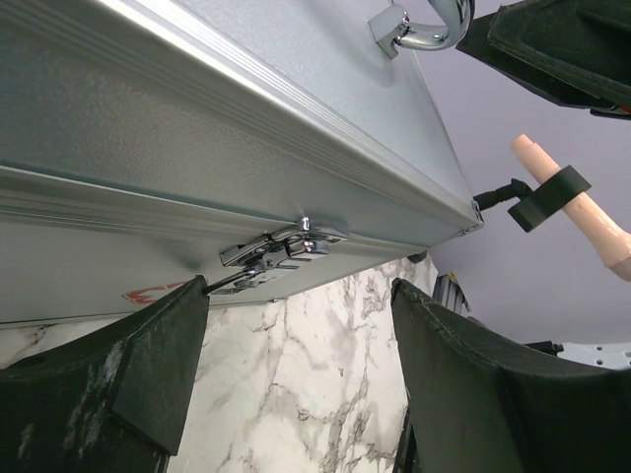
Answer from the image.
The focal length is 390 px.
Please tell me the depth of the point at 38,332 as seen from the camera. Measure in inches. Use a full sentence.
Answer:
The distance between the lens and the point at 38,332 is 6.4 inches.
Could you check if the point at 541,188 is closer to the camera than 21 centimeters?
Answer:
nope
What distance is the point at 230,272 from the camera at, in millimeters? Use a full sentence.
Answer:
Relative to the camera, the point at 230,272 sits at a depth of 165 millimeters.
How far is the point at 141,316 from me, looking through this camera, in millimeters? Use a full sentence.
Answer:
The depth of the point at 141,316 is 105 millimeters.
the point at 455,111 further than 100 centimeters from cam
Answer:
nope
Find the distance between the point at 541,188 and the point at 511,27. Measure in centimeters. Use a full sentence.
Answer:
The segment joining the point at 541,188 and the point at 511,27 has a length of 41.1 centimeters.
